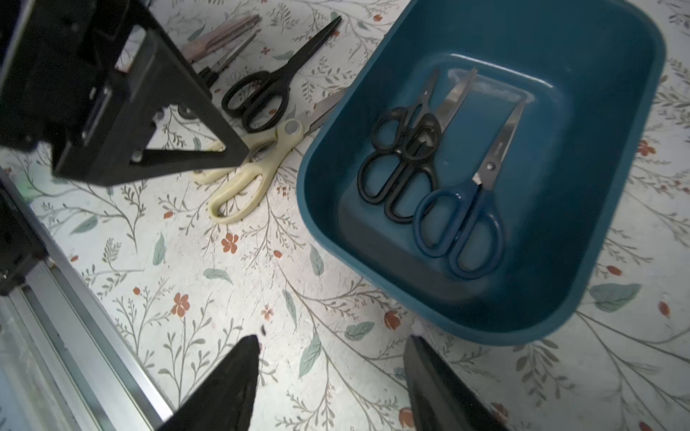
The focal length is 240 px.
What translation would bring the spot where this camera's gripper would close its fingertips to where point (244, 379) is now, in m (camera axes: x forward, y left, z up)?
(-0.012, 0.031, -0.003)

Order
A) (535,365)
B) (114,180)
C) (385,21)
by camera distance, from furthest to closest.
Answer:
(385,21), (535,365), (114,180)

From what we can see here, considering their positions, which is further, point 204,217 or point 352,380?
point 204,217

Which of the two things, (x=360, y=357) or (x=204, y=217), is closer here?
(x=360, y=357)

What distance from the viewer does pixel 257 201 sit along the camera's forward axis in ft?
0.770

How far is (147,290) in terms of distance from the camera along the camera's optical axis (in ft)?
0.748

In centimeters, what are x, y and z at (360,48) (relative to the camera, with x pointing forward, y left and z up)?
(28.4, -3.1, 17.8)

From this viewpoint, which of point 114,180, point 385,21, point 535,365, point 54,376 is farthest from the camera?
point 385,21

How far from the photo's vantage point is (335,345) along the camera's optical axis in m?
0.188

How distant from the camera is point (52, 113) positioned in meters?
0.099

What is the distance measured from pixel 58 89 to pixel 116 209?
0.711 feet

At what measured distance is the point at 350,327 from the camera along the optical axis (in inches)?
7.48

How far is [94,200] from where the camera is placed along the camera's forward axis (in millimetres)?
275

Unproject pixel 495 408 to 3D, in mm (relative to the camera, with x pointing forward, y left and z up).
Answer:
(160, -107, -122)

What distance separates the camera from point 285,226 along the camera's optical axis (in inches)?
8.92

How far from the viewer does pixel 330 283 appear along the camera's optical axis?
203 mm

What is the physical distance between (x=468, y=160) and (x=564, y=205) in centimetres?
7.5

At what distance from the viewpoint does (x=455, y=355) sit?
17.3 cm

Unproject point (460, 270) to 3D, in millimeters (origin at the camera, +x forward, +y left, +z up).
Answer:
(177, -92, -40)

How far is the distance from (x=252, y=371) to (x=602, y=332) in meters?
0.225

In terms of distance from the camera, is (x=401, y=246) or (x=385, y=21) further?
(x=385, y=21)

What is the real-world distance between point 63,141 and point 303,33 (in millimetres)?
284

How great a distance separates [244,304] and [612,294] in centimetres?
27.6

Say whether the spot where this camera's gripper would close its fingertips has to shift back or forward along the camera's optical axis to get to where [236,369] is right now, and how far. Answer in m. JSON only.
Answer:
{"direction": "back", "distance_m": 0.018}

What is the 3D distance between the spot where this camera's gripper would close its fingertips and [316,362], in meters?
0.109

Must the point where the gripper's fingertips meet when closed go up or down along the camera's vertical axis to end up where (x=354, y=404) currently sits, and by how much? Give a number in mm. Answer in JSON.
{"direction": "down", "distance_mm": 79}

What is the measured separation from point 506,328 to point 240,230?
213mm
